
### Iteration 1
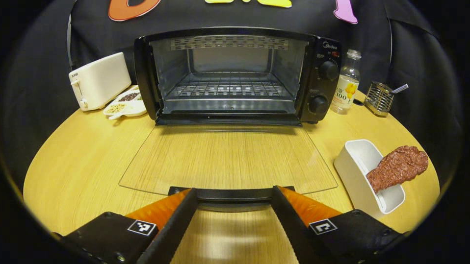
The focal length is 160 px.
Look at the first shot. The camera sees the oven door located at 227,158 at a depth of 22cm.

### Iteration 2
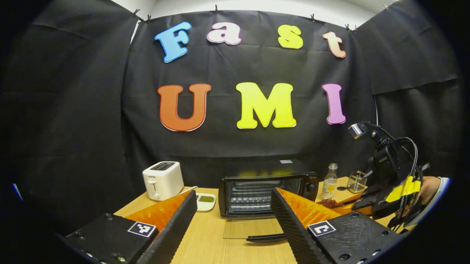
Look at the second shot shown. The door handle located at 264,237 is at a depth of 34cm.
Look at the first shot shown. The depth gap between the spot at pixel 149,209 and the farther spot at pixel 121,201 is 5cm.
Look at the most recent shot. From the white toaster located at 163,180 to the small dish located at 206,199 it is 19cm.
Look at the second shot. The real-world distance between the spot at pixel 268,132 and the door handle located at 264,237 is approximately 58cm.
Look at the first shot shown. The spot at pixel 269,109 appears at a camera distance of 26cm.
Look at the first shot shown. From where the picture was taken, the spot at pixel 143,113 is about 31cm away.
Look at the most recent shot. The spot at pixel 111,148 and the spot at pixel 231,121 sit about 67cm from each other.
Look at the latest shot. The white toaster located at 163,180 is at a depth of 52cm.
